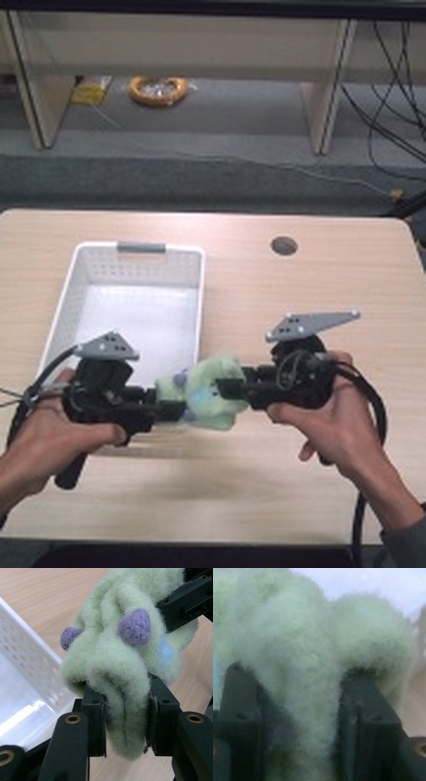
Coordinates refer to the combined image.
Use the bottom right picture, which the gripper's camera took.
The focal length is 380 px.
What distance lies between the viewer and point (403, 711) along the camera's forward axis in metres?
0.258

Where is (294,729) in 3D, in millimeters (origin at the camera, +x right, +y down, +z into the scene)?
(-6, 12, 82)

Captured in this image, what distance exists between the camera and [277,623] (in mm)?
84

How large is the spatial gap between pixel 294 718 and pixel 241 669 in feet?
0.064

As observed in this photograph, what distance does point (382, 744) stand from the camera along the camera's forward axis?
7.5 centimetres

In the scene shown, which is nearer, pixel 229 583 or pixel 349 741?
pixel 349 741

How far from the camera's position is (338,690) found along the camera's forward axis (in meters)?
0.084

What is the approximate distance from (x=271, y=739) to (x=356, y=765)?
2.0 centimetres

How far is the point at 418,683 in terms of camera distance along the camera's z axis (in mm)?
267

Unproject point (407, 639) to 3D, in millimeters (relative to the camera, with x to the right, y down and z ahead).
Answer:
(20, -8, 95)

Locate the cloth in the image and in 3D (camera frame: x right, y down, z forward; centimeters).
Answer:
(271, 651), at (-1.1, -0.5, 8.4)

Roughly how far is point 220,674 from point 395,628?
0.144 ft

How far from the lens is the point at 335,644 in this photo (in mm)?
87

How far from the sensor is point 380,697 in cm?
8.3

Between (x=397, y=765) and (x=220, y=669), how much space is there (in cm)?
4.9

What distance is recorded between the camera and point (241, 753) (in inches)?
2.77
